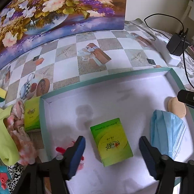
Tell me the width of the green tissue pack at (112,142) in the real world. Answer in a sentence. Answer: The real width of the green tissue pack at (112,142) is roughly 4.6cm.
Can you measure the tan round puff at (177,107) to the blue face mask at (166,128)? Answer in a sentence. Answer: The segment joining the tan round puff at (177,107) and the blue face mask at (166,128) has a length of 6.7cm.
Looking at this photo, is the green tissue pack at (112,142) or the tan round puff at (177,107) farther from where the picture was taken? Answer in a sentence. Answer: Depth comparison of the green tissue pack at (112,142) and the tan round puff at (177,107): the farther is the tan round puff.
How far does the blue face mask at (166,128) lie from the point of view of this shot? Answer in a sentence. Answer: Along the camera's viewing axis, the blue face mask at (166,128) is 14.3cm out.
